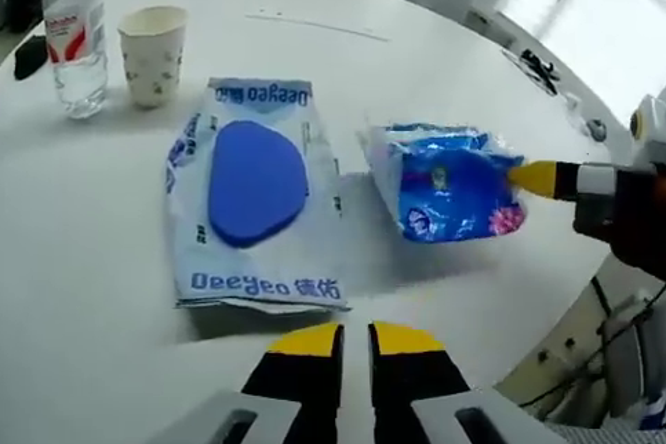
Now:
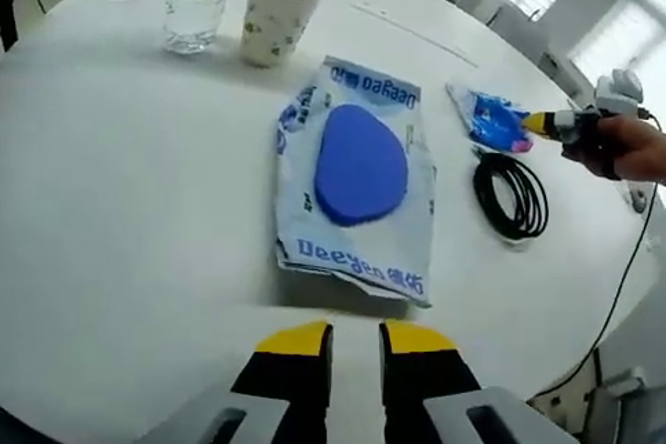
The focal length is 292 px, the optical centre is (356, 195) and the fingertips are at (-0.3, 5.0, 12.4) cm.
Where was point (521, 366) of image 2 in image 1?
[494, 340]
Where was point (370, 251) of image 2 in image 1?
[273, 267]
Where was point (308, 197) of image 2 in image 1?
[201, 229]
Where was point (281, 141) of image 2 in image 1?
[170, 179]
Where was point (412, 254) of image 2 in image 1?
[322, 258]
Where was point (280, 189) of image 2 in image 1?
[172, 228]
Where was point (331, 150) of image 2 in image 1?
[221, 174]
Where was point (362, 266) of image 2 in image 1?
[260, 286]
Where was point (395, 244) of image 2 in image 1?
[301, 253]
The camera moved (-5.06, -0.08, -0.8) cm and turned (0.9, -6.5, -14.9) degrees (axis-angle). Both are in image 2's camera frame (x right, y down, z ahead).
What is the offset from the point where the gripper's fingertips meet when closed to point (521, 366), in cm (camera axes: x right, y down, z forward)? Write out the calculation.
Same point in image 1: (494, 340)
Lens distortion: too large to triangulate
Depth ≈ 19.8 cm
Right of the camera ≈ 14.9 cm
Down from the camera ≈ 15.4 cm
Offset = (right, down, depth) − fingertips = (14.9, 15.4, 19.8) − (-0.3, 5.0, 12.4) = (15.2, 10.4, 7.4) cm
Between the fingers? no
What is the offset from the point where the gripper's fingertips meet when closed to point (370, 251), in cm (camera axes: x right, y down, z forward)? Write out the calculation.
Same point in image 1: (273, 267)
Lens distortion: small
Without the rotation = (273, 267) rotated by (-0.9, 6.5, 14.9) degrees = (292, 251)
Parallax in x = 292 − 370 = -78 px
Pixels from centre = 292 − 356 = -64 px
Depth = (focal length × move right − pixels from centre × move ahead) ÷ parallax = (292 × (-5.06) − (-64) × (-0.8)) ÷ (-78) = (-1477.52 − 51.2) ÷ (-78) = -1528.72 ÷ (-78) = 19.6 cm
Right of the camera = (x − centre x) × depth ÷ focal length = (370 − 356) × 19.6 ÷ 292 = 0.9 cm
Down from the camera = (y − centre y) × depth ÷ focal length = (251 − 195) × 19.6 ÷ 292 = 3.8 cm
Offset = (right, down, depth) − fingertips = (0.9, 3.8, 19.6) − (-0.3, 5.0, 12.4) = (1.2, -1.2, 7.2) cm
Between the fingers? no
